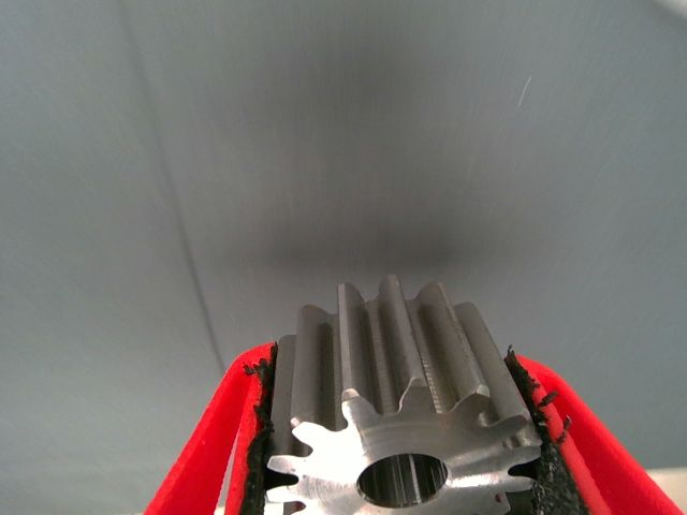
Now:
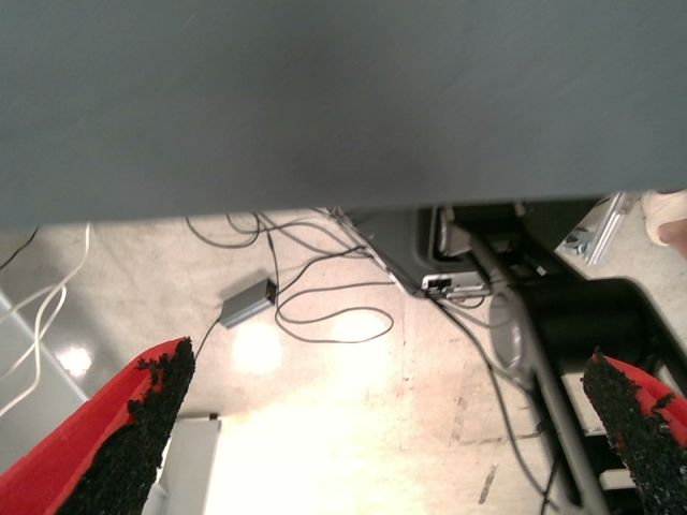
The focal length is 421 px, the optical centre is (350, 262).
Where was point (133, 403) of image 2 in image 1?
on the gripper
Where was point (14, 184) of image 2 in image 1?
out of view
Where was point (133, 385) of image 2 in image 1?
on the gripper
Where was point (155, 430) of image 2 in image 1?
on the gripper
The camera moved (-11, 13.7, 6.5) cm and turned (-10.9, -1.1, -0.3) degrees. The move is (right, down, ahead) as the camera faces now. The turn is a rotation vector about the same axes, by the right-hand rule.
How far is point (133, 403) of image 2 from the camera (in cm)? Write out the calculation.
In image 1: it moves with the camera, so can't triangulate
Depth by eye ≈ 7.2 cm
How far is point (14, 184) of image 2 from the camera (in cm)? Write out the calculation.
In image 1: out of view, so can't triangulate
Depth by eye ≈ 20.6 cm
